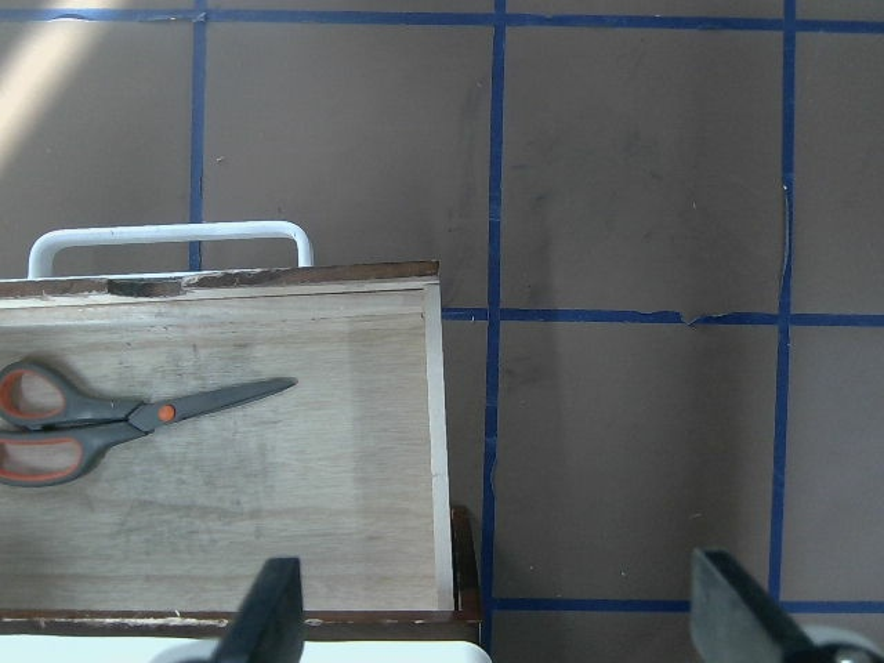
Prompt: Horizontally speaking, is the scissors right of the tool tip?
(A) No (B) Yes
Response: A

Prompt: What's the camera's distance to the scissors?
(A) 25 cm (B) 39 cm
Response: B

